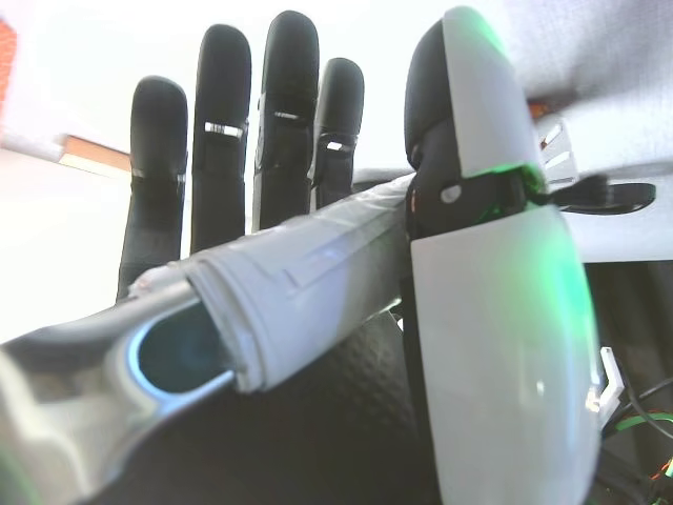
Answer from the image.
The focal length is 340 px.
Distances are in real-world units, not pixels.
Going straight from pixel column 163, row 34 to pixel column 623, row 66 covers 202 mm.
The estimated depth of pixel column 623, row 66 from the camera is 135 mm.
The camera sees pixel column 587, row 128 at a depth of 181 mm.
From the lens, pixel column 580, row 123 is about 177 mm away.
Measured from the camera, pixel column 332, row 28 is 133 mm away.
